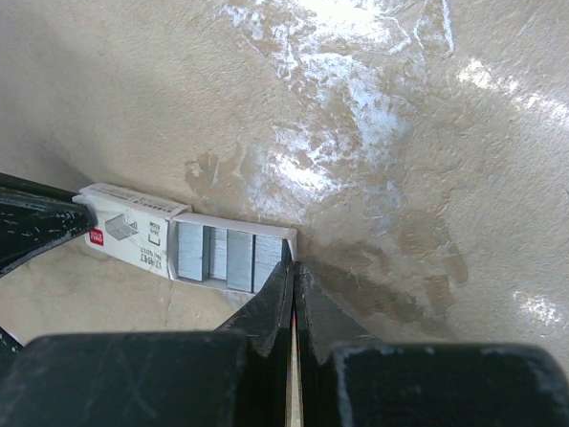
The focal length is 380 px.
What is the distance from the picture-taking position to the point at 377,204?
14.1cm

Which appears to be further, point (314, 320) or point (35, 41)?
point (35, 41)

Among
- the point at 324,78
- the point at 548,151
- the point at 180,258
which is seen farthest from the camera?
the point at 180,258

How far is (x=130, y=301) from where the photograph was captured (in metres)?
0.209

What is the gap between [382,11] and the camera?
127 millimetres

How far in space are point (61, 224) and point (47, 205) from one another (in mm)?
11

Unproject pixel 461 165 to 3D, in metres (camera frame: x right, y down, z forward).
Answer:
(0.060, -0.016, 0.126)

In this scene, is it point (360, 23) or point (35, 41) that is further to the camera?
point (35, 41)

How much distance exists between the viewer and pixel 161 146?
178mm

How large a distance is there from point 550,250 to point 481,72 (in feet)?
0.205

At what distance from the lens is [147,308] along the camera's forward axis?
0.205 meters

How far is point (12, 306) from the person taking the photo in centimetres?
25.9

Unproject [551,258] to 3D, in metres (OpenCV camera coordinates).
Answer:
(0.089, 0.015, 0.120)

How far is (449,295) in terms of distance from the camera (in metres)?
0.137

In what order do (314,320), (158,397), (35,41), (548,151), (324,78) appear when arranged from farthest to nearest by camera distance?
1. (35,41)
2. (324,78)
3. (548,151)
4. (314,320)
5. (158,397)

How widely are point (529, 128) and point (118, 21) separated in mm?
174

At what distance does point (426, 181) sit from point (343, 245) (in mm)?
40

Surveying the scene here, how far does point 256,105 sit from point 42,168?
0.141 meters

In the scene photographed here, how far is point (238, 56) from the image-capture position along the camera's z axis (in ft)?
0.501

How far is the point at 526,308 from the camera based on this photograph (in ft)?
0.414

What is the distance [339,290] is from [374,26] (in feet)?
0.328

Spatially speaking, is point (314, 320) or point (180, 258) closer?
point (314, 320)

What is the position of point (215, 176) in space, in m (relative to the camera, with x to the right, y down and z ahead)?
(-0.030, -0.016, 0.169)
